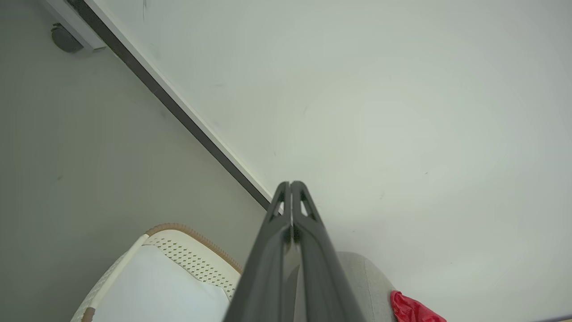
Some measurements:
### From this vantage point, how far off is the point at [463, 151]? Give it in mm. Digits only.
661

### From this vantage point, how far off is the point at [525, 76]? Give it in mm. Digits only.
523

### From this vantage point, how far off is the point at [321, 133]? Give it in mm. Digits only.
688

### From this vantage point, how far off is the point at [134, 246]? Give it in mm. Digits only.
312

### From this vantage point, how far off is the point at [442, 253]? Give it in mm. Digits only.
929

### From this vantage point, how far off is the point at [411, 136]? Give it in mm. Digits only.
657

